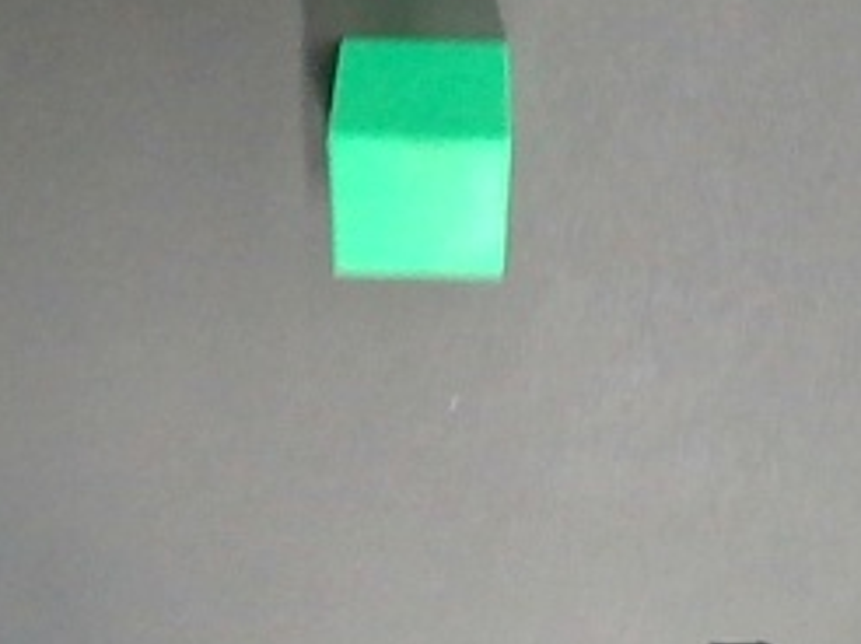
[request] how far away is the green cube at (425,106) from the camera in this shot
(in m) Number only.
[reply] 0.263
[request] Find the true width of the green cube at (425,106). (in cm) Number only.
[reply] 3.4
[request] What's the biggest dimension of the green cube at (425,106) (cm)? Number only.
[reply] 4.8
